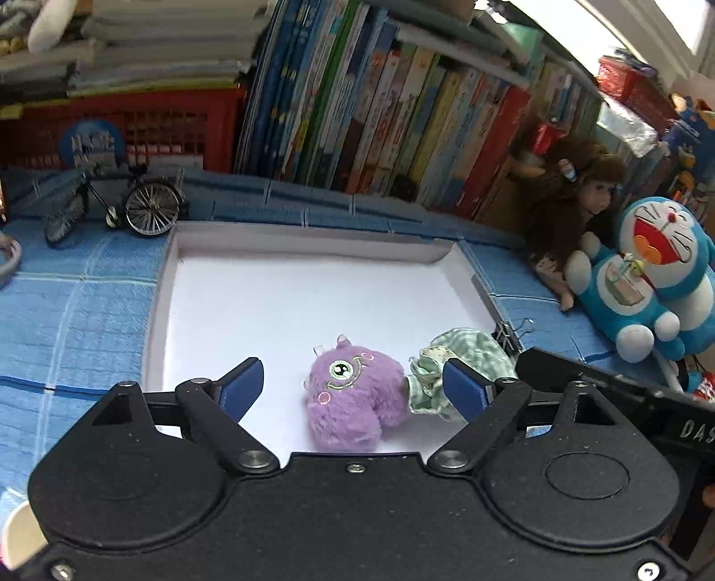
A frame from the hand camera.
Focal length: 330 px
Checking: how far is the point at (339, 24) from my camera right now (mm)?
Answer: About 284 mm.
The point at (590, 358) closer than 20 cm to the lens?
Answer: no
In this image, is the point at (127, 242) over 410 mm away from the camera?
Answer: no
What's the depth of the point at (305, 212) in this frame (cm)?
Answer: About 39.4 cm from the camera.
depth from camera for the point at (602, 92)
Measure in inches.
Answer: Estimated at 17.6 in.
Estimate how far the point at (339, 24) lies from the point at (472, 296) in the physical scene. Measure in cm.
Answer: Estimated: 33.3 cm.
